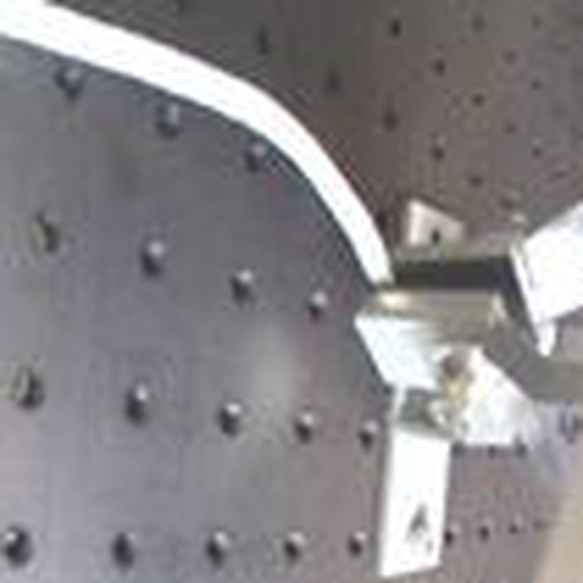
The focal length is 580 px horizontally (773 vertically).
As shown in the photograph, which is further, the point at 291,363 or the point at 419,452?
the point at 419,452

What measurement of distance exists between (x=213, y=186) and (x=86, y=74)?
0.037 metres

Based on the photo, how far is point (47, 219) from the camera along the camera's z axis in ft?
0.377

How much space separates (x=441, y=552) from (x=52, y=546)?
0.450 ft

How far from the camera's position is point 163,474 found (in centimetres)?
12.9

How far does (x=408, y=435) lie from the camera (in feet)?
0.587

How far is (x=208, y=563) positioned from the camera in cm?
13.6

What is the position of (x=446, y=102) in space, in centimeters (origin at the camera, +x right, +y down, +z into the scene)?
(5.6, -5.1, 20.2)

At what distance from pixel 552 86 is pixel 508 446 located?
13.4 centimetres

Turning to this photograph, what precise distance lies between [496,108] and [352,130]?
88 mm

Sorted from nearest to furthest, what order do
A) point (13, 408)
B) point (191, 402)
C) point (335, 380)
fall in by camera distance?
1. point (13, 408)
2. point (191, 402)
3. point (335, 380)

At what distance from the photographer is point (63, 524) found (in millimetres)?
113

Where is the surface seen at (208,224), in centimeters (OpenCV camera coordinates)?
(-2.0, -1.2, 13.8)

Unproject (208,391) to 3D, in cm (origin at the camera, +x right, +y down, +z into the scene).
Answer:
(-2.0, 1.8, 13.7)

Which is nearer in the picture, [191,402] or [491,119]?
[191,402]

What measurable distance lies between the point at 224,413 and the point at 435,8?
13.5cm

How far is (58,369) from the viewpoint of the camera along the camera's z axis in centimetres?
11.4

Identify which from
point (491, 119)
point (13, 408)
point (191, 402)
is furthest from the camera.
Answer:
point (491, 119)

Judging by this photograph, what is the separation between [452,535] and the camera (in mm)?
202

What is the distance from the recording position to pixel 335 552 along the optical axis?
0.534 feet

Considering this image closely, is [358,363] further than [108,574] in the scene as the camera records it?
Yes

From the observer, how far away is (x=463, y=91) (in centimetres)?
20.9
